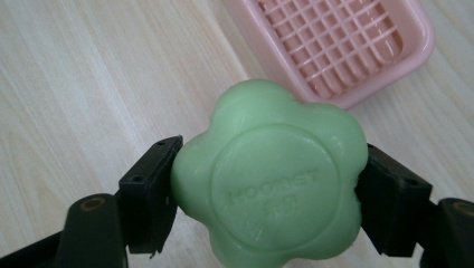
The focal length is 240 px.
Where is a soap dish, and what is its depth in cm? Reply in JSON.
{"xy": [335, 45], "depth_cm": 15.3}
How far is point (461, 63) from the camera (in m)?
0.16
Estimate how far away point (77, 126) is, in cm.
16.7
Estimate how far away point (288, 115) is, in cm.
6.0
